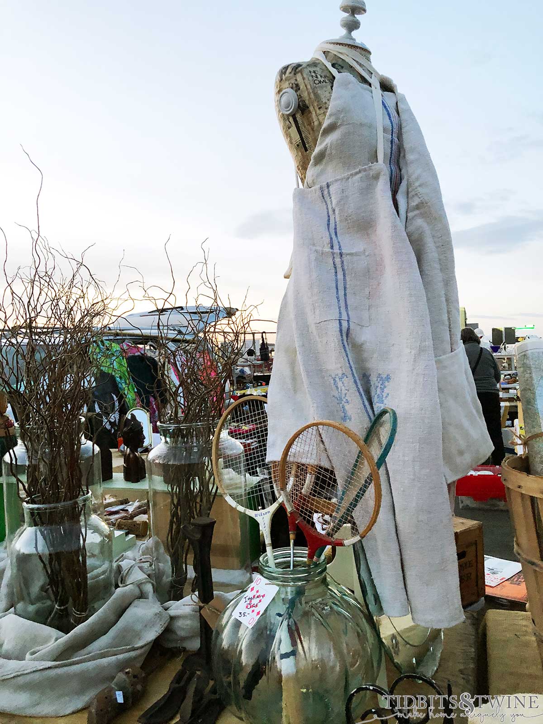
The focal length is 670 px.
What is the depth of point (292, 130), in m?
1.46
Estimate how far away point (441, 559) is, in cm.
128.2
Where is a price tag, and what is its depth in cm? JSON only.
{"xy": [255, 602], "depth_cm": 117.9}
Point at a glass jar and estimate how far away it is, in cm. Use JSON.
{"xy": [188, 504], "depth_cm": 160.9}
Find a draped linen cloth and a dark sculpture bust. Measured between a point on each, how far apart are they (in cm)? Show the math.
Draped linen cloth: at (381, 337), depth ≈ 136.3 cm
Dark sculpture bust: at (132, 450), depth ≈ 277.3 cm
Gap across the image ≈ 89.5 cm
Depth gap = 277.3 - 136.3 = 141.0 cm
Straight-line distance = √(gap across the image² + depth gap²) = √(89.5² + 141.0²) = 167.0 cm
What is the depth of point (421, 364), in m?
1.30
